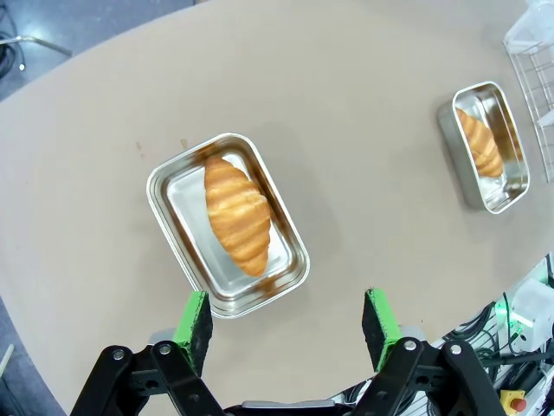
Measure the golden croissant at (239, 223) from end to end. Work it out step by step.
Real size: about 12.1 cm
Edges: (233, 167), (245, 272)
Size in pixels = sqrt((245 - 233)^2 + (272 - 167)^2) = 106 px
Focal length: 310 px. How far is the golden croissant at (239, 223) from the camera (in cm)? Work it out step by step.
Depth = focal length * real size / size in pixels = 310 * 12.1 / 106 = 35.4 cm
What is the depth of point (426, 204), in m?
0.412
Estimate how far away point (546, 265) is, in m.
0.612
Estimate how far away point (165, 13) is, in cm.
115.3
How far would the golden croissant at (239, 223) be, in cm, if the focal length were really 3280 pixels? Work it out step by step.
Depth = focal length * real size / size in pixels = 3280 * 12.1 / 106 = 374.4 cm
